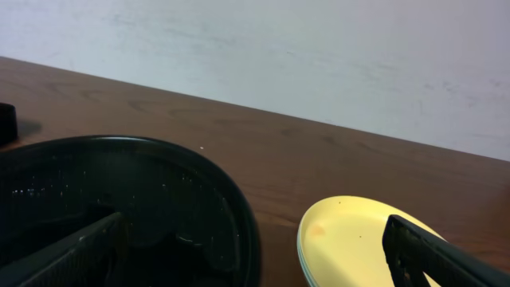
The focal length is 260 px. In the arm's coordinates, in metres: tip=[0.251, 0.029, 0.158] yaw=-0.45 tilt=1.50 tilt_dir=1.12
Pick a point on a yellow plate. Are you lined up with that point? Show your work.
Yellow plate: pixel (340, 252)
Going straight down, the gripper lands: below the picture
Offset right in the picture ≈ 0.117 m
Offset up in the picture ≈ 0.131 m
Picture right, in the arm's axes = (cos(yaw), sin(yaw)) = (cos(-0.45), sin(-0.45)) = (0.900, -0.435)
Picture up, in the arm's axes = (-sin(yaw), cos(yaw)) = (0.435, 0.900)
Move = offset right × picture right + offset up × picture up = 0.117 × (0.900, -0.435) + 0.131 × (0.435, 0.900) = (0.162, 0.067) m
New position = tip + move = (0.251, 0.029) + (0.162, 0.067) = (0.413, 0.096) m
Distance to move = √(0.162² + 0.067²) = 0.175 m
Lined up (within 0.02 m)? 0.175 ≥ 0.02, so no
